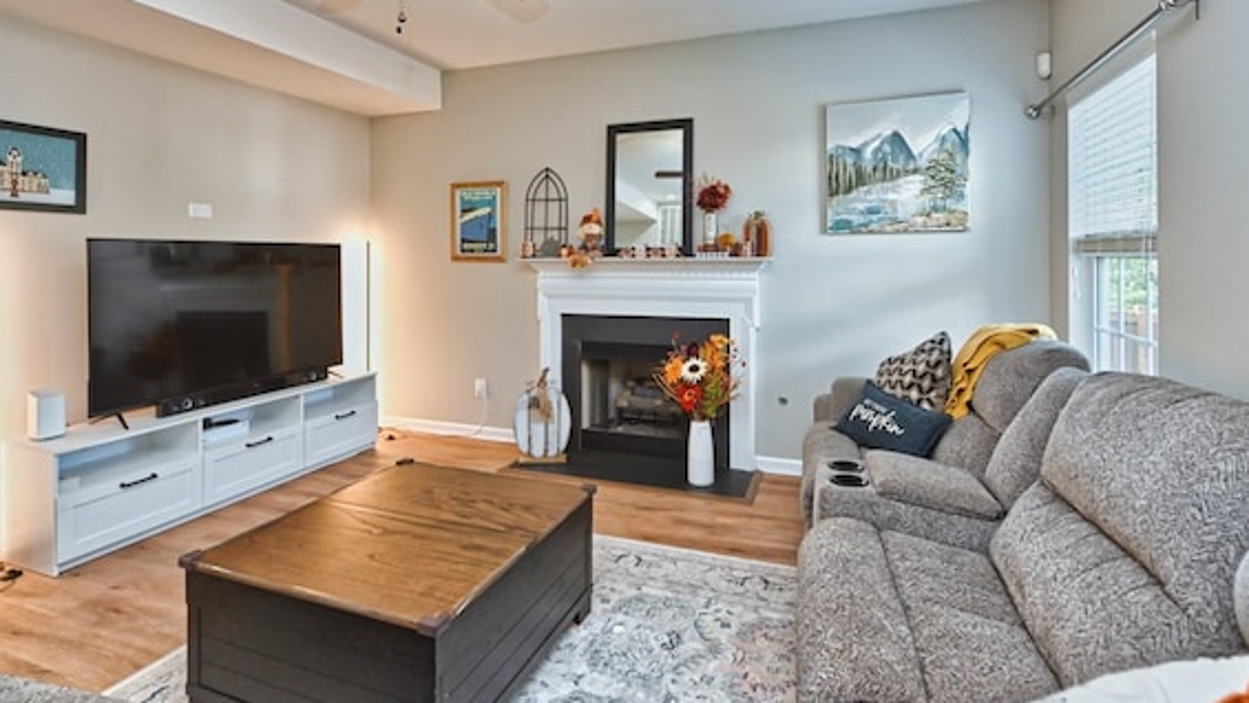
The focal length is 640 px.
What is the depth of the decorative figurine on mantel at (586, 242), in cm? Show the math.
Endpoints: (599, 211), (571, 267)
True size ≈ 41.6 cm
Size in pixels = sqrt((599 - 571)^2 + (267 - 211)^2) = 63 px
Distance from the camera = focal length * true size / size in pixels = 640 * 41.6 / 63 = 422.6 cm
